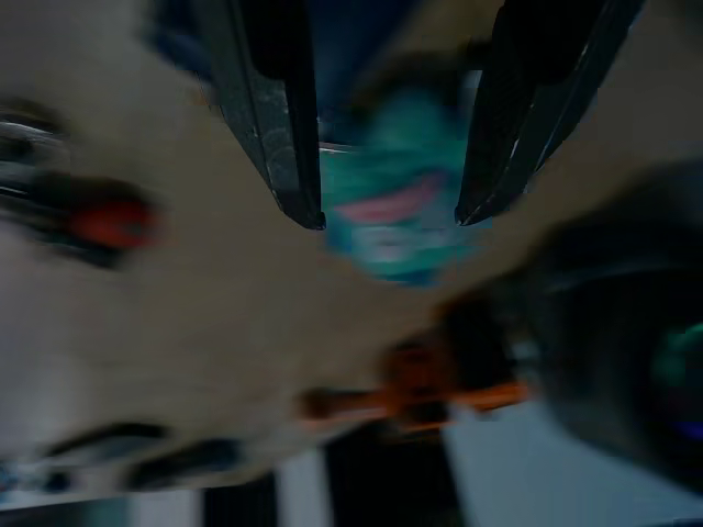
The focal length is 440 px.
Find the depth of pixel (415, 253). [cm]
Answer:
23.9
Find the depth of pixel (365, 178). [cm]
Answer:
20.7
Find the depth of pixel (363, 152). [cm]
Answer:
20.0
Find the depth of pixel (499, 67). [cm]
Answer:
7.9
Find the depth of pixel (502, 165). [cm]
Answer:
8.2
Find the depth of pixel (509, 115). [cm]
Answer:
7.6
